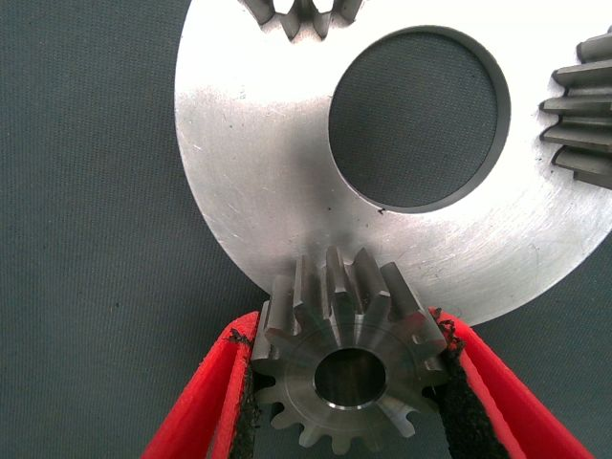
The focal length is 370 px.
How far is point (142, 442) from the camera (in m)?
0.146
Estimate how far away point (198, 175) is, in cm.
10.7
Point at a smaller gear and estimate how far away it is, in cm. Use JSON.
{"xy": [348, 368], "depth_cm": 8.0}
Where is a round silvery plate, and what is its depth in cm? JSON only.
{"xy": [250, 142], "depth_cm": 10.4}
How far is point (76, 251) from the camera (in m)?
0.122
